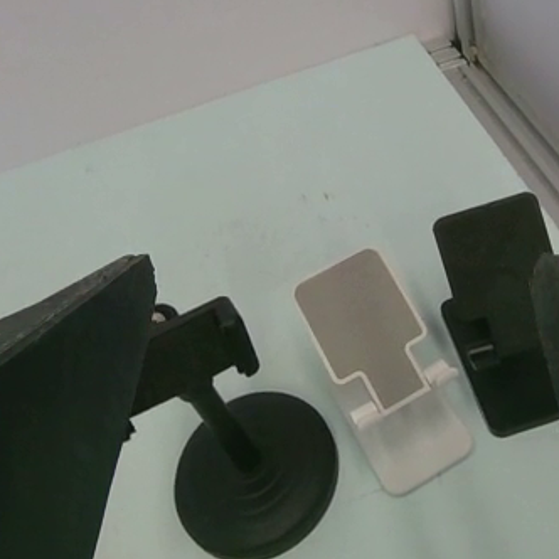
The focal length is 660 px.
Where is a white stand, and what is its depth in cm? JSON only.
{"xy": [366, 327], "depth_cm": 40.1}
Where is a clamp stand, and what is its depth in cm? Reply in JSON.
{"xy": [258, 467], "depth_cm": 42.7}
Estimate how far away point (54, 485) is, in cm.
10.0
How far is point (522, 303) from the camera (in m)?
0.412
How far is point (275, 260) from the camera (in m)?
0.591
